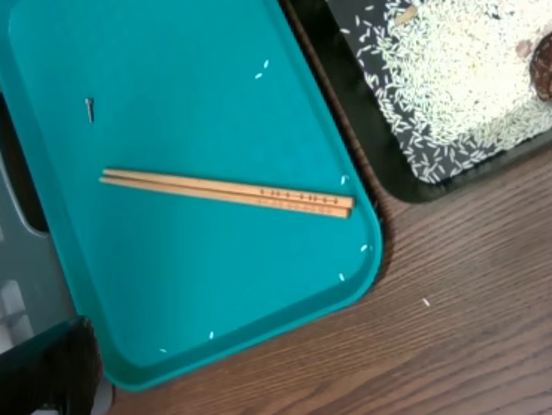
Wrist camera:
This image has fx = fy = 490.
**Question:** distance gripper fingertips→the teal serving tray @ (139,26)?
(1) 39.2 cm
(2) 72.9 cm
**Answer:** 1

